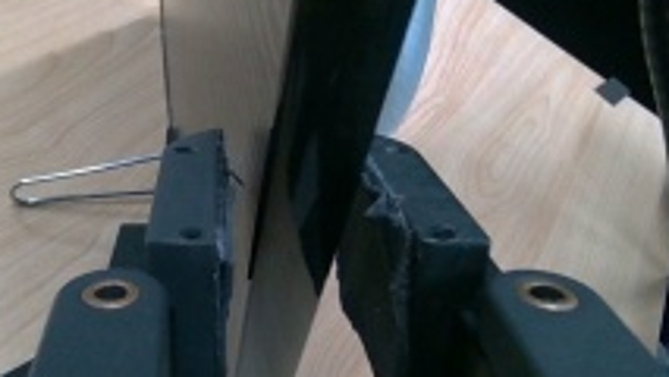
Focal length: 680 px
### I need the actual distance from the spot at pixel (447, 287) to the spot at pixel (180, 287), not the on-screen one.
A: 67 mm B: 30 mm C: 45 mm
B

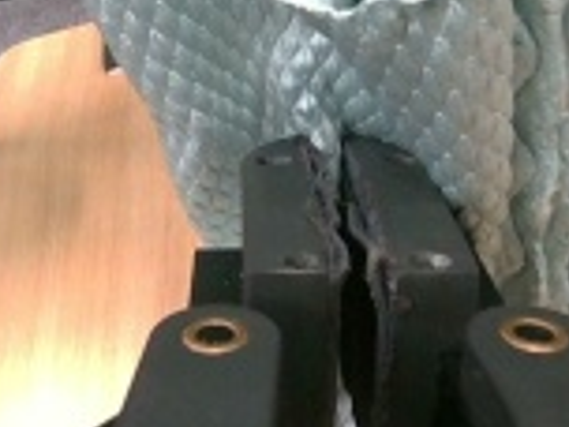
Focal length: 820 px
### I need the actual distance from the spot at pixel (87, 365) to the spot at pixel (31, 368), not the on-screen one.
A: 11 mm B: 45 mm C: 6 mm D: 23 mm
D

